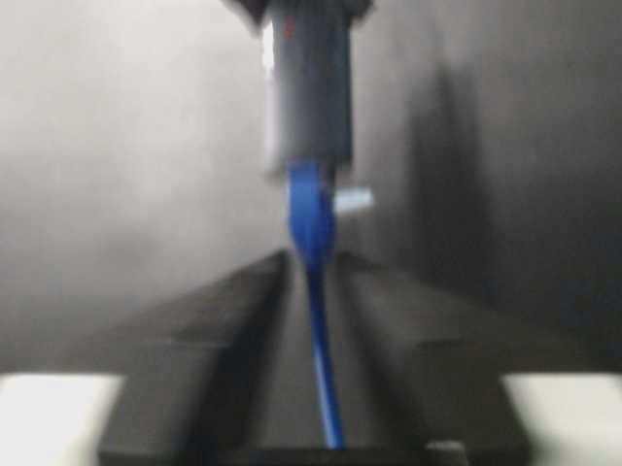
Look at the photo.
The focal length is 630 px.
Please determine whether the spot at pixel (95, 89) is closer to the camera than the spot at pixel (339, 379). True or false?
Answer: false
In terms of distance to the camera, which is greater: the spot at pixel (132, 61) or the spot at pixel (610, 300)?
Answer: the spot at pixel (132, 61)
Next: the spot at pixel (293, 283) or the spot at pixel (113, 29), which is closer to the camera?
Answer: the spot at pixel (293, 283)
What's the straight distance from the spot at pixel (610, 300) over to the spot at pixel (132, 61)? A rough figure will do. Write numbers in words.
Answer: two hundred fifteen millimetres
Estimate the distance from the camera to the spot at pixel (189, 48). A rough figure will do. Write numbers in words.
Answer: two hundred seventy-four millimetres
